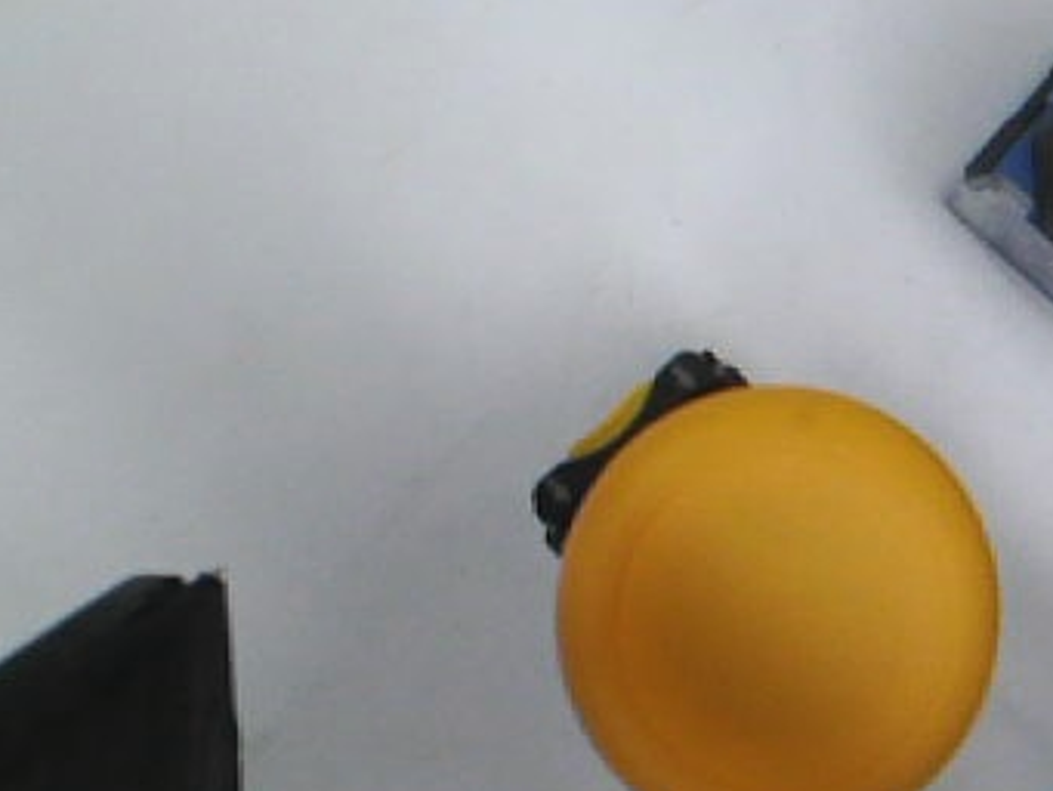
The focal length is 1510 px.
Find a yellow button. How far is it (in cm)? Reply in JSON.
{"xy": [776, 560], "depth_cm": 12.8}
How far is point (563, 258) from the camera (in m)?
0.202
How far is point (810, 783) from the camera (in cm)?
12.7
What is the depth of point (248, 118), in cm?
19.8
